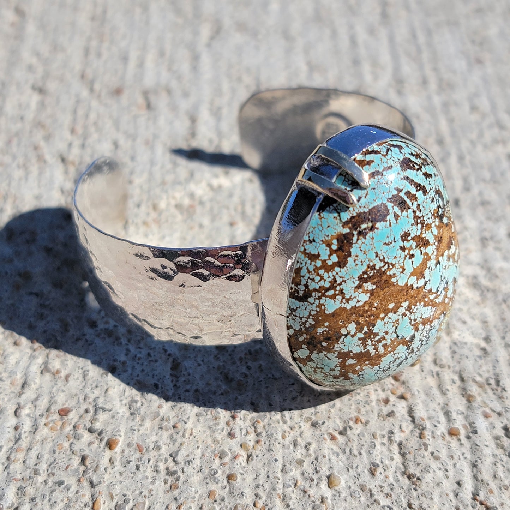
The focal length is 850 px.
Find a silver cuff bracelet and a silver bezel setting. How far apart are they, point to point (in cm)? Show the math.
Silver cuff bracelet: pixel (312, 256), depth ≈ 13.6 cm
Silver bezel setting: pixel (294, 240), depth ≈ 13.6 cm
Gap across the image ≈ 0.4 cm
Depth gap = 13.6 − 13.6 = 0.0 cm
Straight-line distance = √(gap across the image² + depth gap²) = √(0.4² + 0.0²) = 0.4 cm
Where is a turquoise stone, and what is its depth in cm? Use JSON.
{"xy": [374, 271], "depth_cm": 13.7}
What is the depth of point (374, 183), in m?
0.138
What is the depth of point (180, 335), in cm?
16.4
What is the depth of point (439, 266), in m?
0.145
